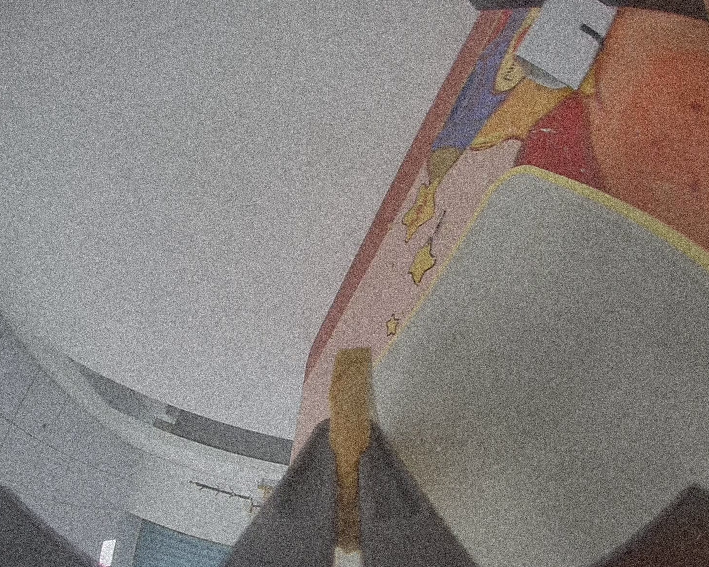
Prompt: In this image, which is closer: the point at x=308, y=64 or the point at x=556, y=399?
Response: the point at x=556, y=399

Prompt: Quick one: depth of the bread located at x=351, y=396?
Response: around 7.4 cm

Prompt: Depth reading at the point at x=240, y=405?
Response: around 94.2 cm

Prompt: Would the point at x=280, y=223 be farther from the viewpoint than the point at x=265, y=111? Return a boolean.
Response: true

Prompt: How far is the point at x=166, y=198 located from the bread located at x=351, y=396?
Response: around 50.7 cm

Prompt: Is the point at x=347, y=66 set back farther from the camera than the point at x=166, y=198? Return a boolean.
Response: false

